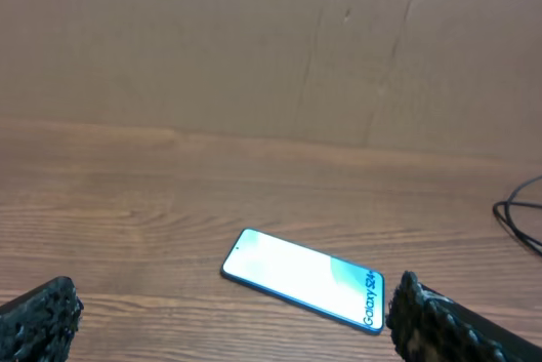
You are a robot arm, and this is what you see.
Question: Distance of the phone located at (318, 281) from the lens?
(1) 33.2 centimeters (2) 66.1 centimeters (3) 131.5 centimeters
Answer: 1

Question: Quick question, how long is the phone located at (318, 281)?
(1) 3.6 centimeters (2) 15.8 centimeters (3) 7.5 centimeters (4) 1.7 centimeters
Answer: 2

